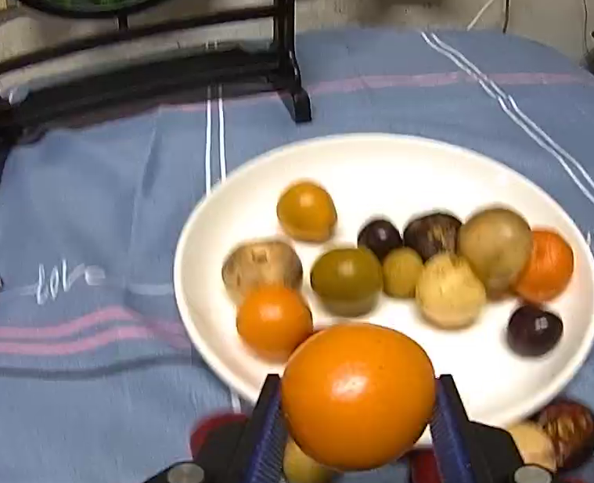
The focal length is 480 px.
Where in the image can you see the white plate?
[514,394]

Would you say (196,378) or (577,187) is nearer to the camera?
(196,378)

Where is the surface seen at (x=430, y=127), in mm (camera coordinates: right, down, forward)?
(125, -111, 440)

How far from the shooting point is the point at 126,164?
413 millimetres

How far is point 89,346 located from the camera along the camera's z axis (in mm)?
263

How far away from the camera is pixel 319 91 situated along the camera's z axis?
0.517m

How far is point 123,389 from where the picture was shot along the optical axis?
0.794ft

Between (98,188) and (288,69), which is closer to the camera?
(98,188)

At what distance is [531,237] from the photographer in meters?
0.248

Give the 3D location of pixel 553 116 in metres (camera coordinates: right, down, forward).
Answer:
(0.269, -0.137, 0.448)

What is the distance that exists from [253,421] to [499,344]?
19.6 cm

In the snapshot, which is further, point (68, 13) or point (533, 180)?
point (68, 13)

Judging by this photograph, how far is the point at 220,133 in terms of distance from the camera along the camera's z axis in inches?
18.25

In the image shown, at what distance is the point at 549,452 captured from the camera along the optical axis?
0.169m

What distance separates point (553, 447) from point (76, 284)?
0.951 feet

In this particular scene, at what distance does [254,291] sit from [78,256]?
0.156 m

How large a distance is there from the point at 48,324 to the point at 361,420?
25.5 cm

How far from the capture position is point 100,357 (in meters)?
0.257
